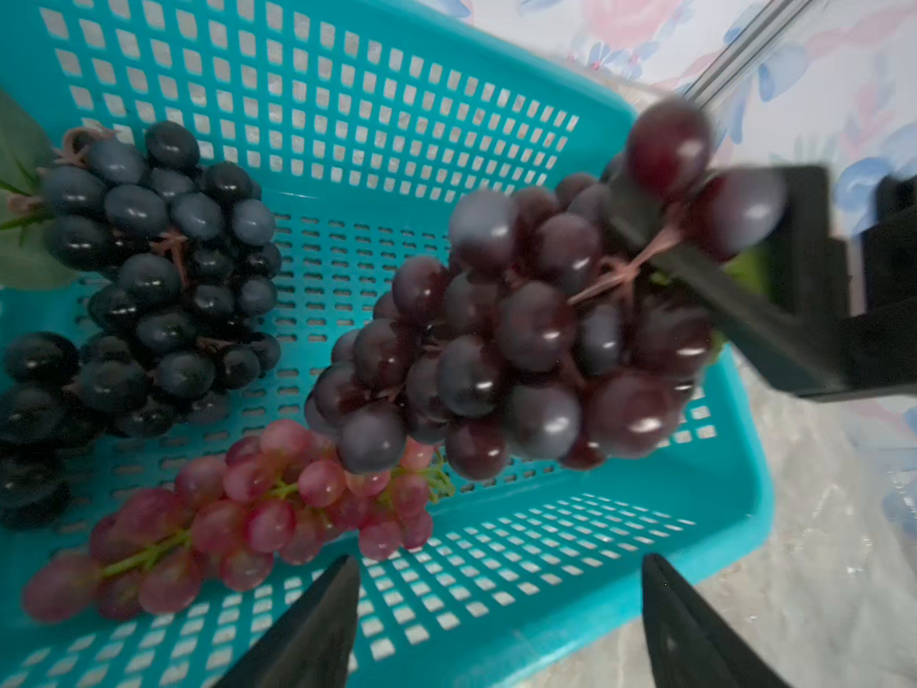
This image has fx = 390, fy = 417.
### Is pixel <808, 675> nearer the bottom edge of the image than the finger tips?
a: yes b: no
a

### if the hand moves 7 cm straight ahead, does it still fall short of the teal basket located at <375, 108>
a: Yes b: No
a

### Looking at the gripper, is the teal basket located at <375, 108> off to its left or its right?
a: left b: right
a

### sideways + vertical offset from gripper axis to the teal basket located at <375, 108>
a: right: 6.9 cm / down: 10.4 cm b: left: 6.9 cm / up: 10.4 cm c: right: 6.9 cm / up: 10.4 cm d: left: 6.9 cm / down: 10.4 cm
b

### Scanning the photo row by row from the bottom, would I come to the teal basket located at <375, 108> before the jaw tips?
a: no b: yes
a

